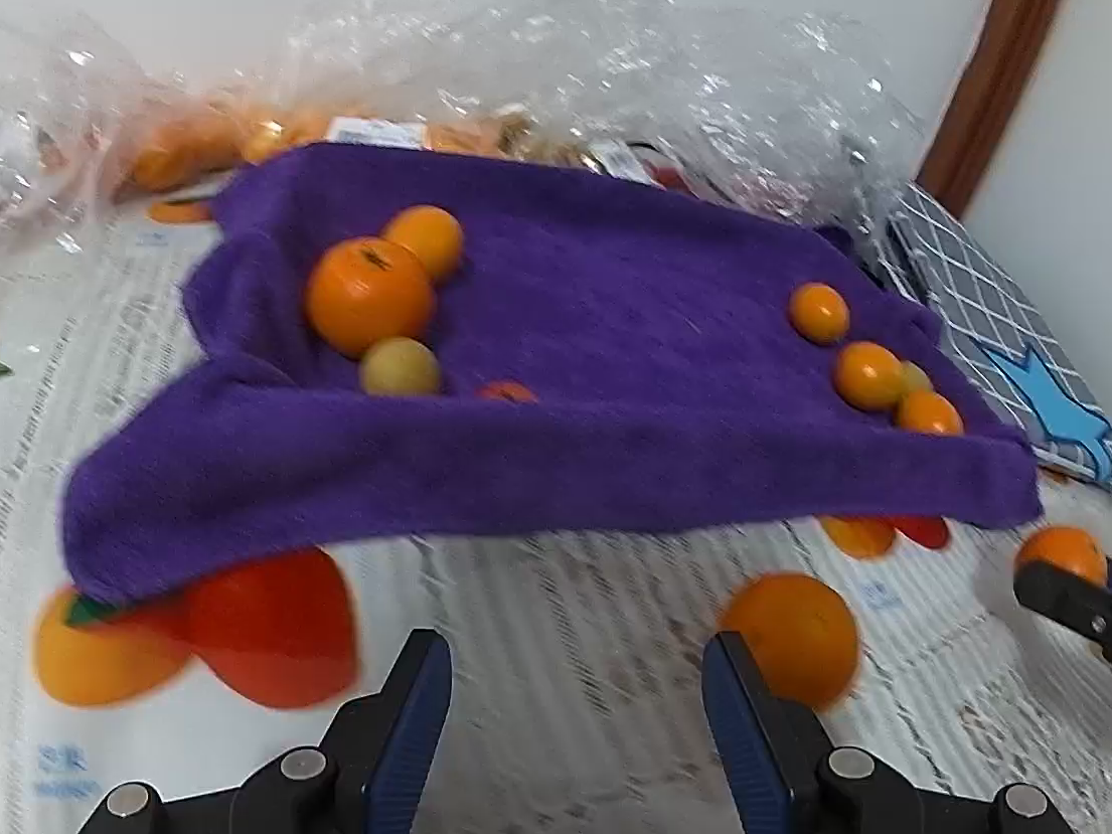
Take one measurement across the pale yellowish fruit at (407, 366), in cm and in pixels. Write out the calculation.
True size ≈ 2.4 cm
Edge pixels: (359, 366), (439, 366)
Apparent size = 439 - 359 = 80 px
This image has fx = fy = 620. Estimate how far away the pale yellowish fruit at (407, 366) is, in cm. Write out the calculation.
Distance from the camera = focal length · true size / apparent size = 620 · 2.4 / 80 = 18.6 cm
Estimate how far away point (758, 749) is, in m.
0.081
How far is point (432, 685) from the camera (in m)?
0.100
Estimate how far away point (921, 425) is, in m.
0.256
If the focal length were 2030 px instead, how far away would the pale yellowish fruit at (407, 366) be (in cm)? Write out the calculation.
Distance from the camera = focal length · true size / apparent size = 2030 · 2.4 / 80 = 60.9 cm
